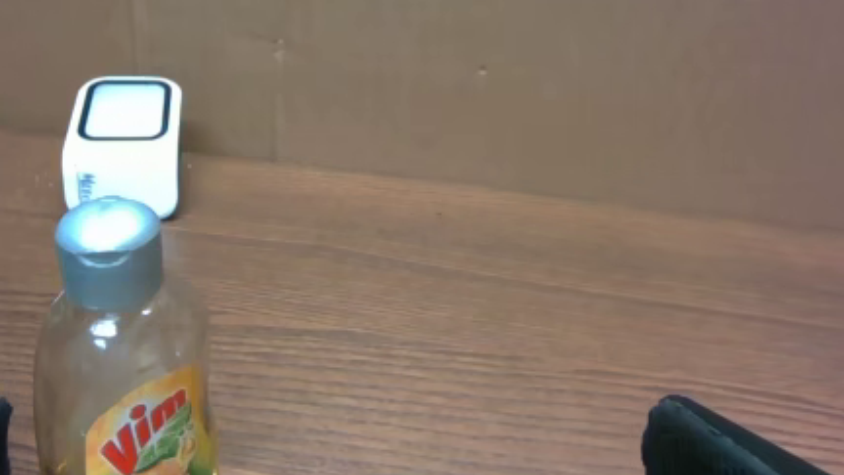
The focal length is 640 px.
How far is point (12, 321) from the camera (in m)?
0.398
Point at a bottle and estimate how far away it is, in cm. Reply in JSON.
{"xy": [124, 419], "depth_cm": 20.4}
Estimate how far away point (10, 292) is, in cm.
42.5
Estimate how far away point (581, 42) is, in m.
0.555
